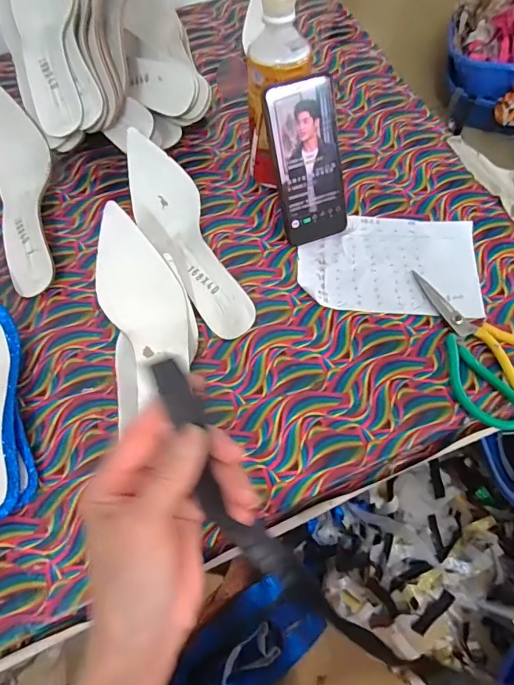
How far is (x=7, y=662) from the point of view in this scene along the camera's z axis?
40.0cm

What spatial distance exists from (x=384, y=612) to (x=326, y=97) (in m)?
1.005

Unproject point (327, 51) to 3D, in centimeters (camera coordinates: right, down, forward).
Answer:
(11.0, -45.3, 65.6)

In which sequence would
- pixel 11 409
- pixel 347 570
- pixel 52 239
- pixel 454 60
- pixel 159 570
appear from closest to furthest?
pixel 159 570 < pixel 11 409 < pixel 52 239 < pixel 347 570 < pixel 454 60

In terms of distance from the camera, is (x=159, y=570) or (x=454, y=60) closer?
(x=159, y=570)

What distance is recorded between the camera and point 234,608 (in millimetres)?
455

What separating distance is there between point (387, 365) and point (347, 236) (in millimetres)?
166

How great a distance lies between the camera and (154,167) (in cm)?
48.3

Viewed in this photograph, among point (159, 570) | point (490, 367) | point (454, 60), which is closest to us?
point (159, 570)

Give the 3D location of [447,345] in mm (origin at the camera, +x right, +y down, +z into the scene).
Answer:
(204, 3, 449)

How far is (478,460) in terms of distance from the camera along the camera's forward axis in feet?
3.378

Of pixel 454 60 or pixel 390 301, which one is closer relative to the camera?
pixel 390 301

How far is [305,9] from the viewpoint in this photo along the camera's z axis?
2.329 ft

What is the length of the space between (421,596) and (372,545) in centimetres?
15.9

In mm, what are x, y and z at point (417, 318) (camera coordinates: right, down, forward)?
(178, -27, 467)

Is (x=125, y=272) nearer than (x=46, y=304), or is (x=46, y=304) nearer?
(x=125, y=272)

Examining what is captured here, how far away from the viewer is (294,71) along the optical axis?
1.384ft

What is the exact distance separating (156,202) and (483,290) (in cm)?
39.1

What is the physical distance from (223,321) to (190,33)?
21.00 inches

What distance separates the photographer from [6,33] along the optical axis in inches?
21.12

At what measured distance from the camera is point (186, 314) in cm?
42.6

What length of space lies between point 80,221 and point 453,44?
5.521ft

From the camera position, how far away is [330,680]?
414mm
